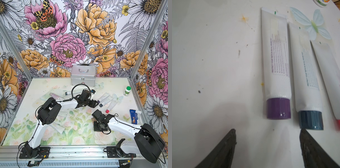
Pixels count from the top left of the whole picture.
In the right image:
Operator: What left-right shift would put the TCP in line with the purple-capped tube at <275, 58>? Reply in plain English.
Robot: Close to 8 millimetres right.
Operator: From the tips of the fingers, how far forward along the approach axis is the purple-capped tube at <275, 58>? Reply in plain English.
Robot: 61 millimetres more.
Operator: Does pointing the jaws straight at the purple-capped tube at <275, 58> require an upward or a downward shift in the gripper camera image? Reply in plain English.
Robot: Up, as the camera sees it.
